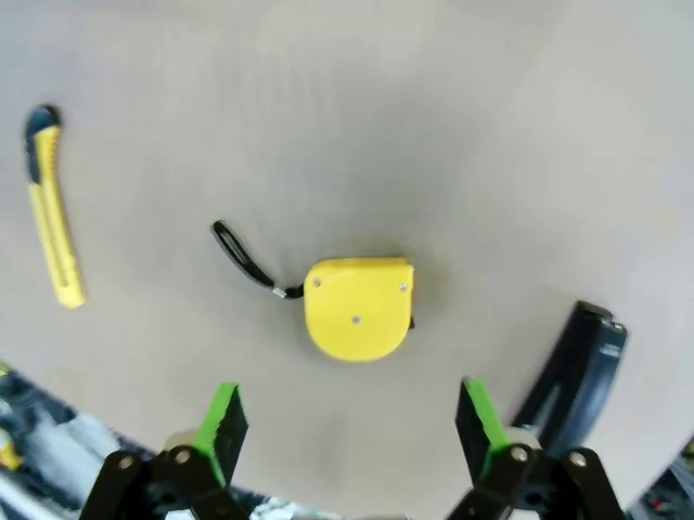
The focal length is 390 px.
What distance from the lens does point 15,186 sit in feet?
0.714

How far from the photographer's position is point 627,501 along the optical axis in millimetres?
306

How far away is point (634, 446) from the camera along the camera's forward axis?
274mm

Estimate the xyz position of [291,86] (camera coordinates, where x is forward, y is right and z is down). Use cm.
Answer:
(19.5, -3.0, -9.8)

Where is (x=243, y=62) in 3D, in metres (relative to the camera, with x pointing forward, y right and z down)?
(0.191, -0.057, -0.114)

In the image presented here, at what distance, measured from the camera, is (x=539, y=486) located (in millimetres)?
82

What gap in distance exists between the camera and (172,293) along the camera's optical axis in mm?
237

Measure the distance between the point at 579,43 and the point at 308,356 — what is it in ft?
0.851

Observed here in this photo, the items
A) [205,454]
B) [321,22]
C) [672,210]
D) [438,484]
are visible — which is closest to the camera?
[205,454]

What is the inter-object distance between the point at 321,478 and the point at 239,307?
0.525 feet

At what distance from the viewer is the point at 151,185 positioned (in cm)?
21.6

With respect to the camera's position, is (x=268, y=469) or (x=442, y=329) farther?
(x=268, y=469)

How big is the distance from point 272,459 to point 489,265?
0.713 feet

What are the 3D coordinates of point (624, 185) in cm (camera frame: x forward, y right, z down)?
(20.1, 17.5, -5.2)

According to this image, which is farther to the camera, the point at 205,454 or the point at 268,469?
the point at 268,469

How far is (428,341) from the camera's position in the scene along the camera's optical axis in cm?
24.0

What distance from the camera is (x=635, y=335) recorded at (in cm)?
23.5

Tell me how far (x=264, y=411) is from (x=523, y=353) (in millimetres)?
184

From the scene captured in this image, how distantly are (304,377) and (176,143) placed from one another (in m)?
0.168

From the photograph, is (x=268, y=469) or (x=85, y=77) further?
(x=268, y=469)

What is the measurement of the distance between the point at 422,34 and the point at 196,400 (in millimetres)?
282

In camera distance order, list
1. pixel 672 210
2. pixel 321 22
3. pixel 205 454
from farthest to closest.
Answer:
pixel 672 210 > pixel 321 22 > pixel 205 454

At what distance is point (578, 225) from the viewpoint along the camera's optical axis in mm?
212
